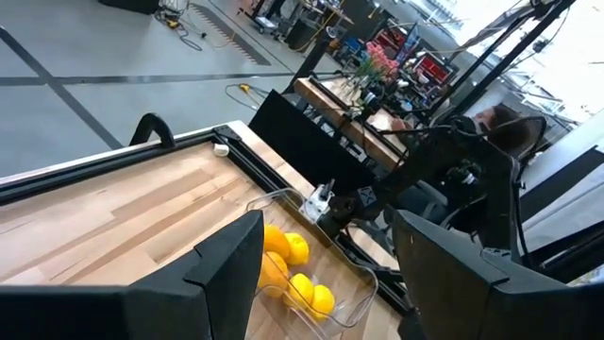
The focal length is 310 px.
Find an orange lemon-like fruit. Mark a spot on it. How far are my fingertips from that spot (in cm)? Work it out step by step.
Where the fingertips would meet: at (332, 226), depth ≈ 11.0 cm
Orange lemon-like fruit: at (298, 246), depth ≈ 59.9 cm
Forward = object depth - fingertip depth = 59.9 - 11.0 = 48.9 cm
Right of the fingertips ≈ -2.0 cm
Down from the fingertips ≈ 12.4 cm
Distance = √(forward² + right² + down²) = √(48.9² + (-2.0)² + 12.4²) = 50.5 cm
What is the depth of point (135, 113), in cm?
205.3
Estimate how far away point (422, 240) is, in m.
0.084
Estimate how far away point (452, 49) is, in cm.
462.3
